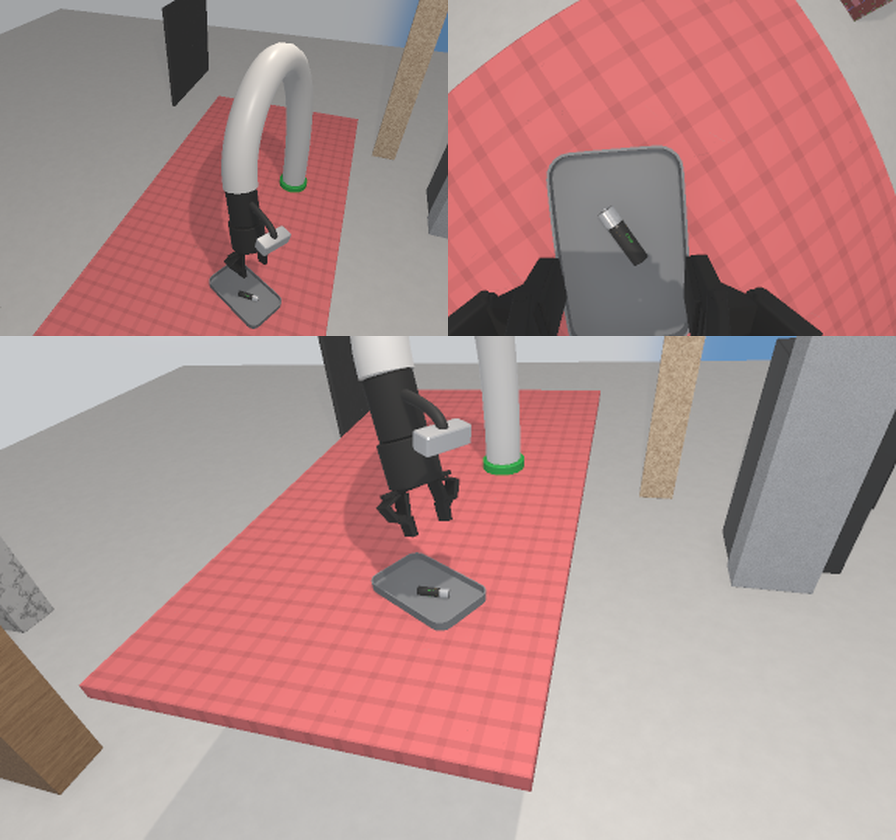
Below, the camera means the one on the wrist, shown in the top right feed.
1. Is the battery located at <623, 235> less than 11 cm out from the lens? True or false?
False.
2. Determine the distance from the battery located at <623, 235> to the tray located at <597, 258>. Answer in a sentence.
That's roughly 3.4 cm.
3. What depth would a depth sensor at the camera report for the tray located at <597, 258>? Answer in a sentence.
The camera is 24.7 cm from the tray located at <597, 258>.
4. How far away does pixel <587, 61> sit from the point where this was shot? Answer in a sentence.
The depth is 24.7 cm.
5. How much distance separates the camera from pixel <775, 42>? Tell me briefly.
Somewhere near 27.4 cm.
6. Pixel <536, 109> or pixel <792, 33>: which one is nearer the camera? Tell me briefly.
Pixel <536, 109>.
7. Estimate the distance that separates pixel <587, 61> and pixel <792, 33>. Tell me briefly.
About 19.5 cm apart.
